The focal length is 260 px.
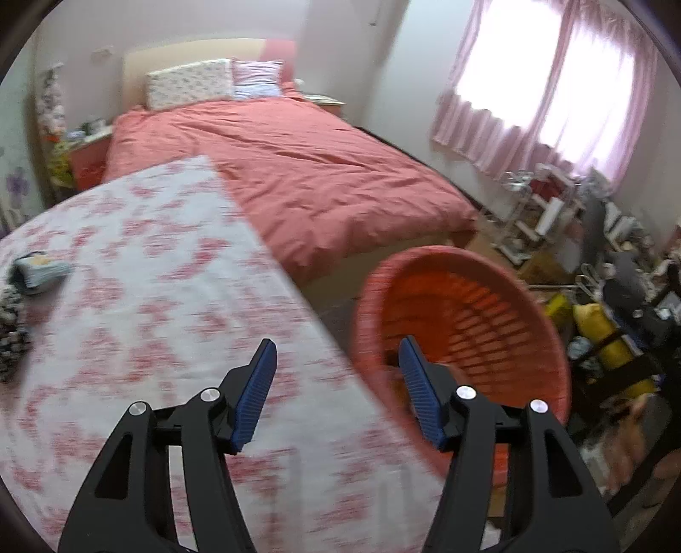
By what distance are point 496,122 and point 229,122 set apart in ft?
6.67

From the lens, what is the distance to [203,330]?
166 millimetres

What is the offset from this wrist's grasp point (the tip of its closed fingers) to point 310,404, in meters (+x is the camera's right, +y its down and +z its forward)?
(-0.018, 0.045, 0.021)

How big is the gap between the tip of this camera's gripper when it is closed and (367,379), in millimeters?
66

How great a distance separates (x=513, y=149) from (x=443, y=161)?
0.79m

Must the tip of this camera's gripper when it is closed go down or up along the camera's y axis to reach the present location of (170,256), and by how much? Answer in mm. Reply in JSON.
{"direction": "up", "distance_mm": 54}

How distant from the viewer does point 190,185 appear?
0.28 m

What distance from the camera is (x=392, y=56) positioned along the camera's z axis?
82.38 inches

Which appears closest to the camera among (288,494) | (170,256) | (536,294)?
(288,494)

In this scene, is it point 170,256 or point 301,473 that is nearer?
point 301,473

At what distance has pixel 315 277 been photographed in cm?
67.4

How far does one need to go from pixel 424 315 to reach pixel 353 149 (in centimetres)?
101.0

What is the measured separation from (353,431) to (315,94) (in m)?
2.86

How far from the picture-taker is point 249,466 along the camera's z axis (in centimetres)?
11.6

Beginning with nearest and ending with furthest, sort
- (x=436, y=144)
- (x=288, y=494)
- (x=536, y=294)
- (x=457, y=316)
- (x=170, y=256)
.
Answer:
(x=288, y=494) → (x=170, y=256) → (x=457, y=316) → (x=536, y=294) → (x=436, y=144)

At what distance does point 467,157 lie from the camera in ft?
6.55

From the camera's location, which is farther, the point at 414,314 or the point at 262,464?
the point at 414,314

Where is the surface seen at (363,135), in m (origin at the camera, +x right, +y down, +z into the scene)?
(0.142, -0.841, 1.378)

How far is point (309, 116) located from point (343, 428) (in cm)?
173.4

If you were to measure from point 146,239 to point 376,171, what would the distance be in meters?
0.97

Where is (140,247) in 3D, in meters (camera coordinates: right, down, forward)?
(-0.192, -0.030, 0.200)

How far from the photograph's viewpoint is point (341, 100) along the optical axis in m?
2.43

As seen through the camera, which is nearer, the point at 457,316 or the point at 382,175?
the point at 457,316

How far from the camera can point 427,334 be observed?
413mm

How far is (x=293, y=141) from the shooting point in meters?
1.11

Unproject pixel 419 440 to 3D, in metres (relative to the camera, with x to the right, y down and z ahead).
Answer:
(0.054, 0.109, 0.146)

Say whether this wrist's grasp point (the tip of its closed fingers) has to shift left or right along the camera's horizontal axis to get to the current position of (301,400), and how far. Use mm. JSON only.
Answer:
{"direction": "left", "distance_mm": 24}
